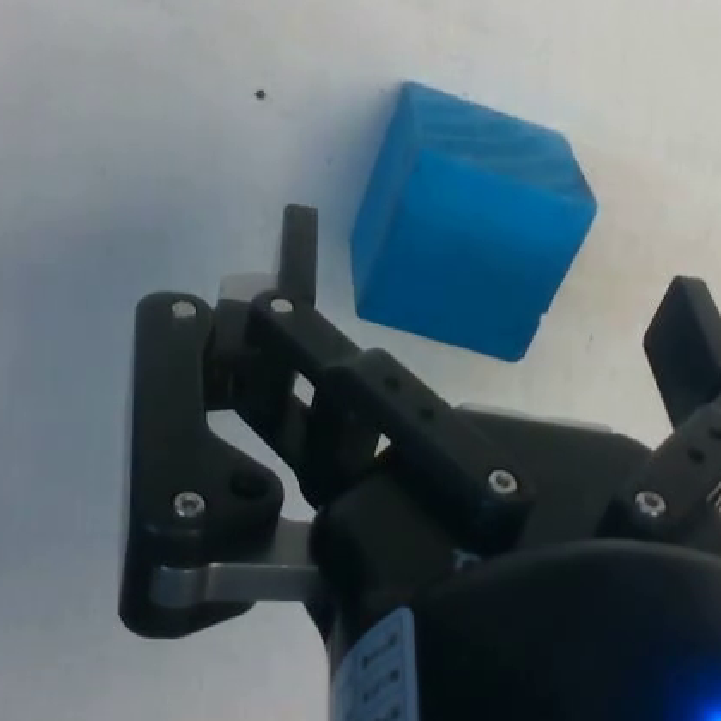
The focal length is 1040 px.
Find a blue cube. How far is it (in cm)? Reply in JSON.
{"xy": [476, 213], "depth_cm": 25.2}
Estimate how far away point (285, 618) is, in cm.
41.1
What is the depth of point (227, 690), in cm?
43.4
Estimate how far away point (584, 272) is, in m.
0.326
